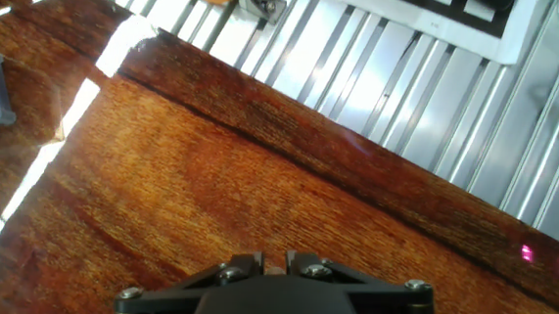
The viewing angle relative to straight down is 6 deg.
